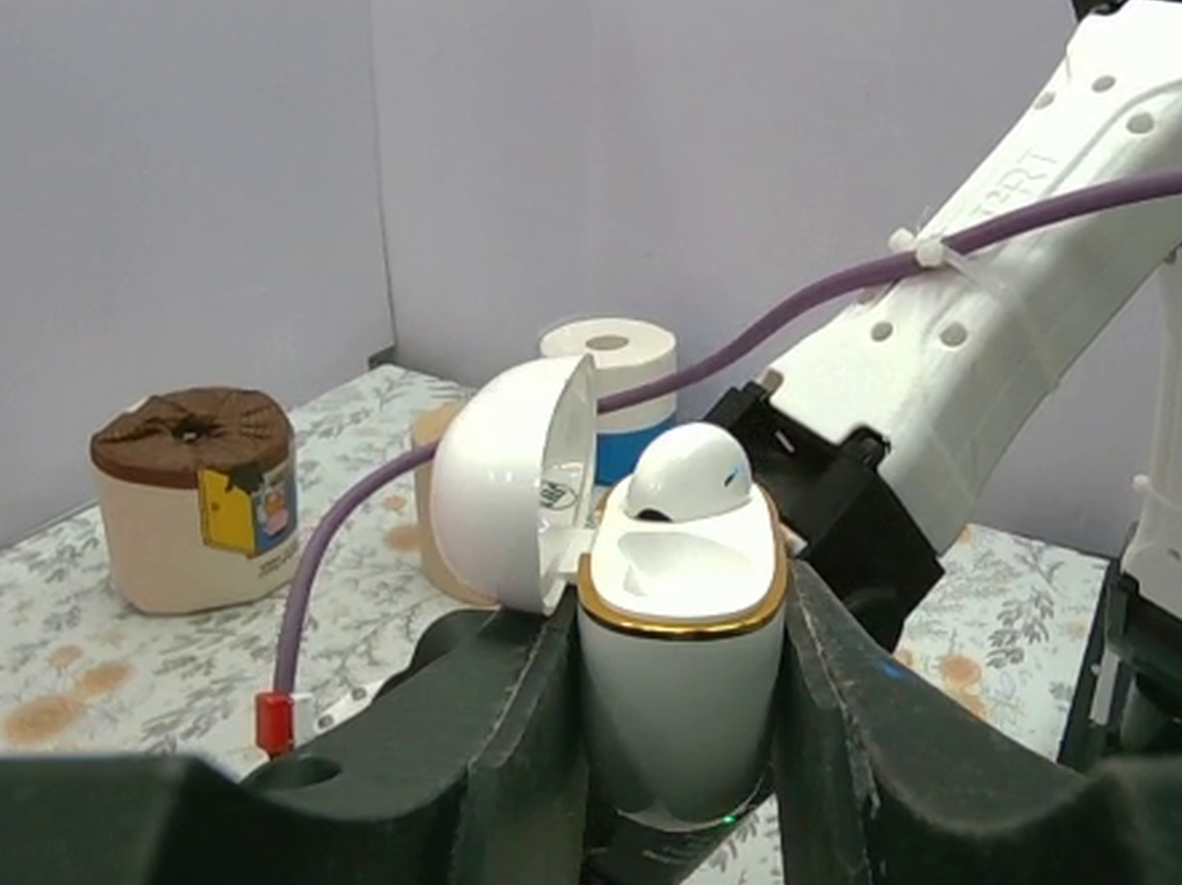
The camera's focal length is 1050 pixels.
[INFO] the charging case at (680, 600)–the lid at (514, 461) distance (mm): 22
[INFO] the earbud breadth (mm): 15
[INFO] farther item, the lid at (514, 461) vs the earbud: earbud
